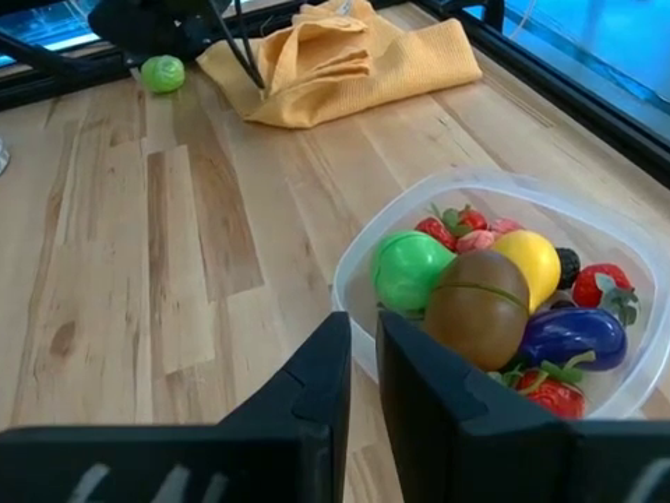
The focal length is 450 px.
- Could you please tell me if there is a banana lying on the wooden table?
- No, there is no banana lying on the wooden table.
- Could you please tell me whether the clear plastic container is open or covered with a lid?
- The clear plastic container is open, with no lid on it.
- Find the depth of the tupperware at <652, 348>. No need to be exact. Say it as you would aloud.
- Twenty-five centimetres
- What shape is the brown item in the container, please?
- Rounded, like an egg
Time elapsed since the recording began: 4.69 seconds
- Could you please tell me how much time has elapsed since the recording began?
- 4.69 seconds
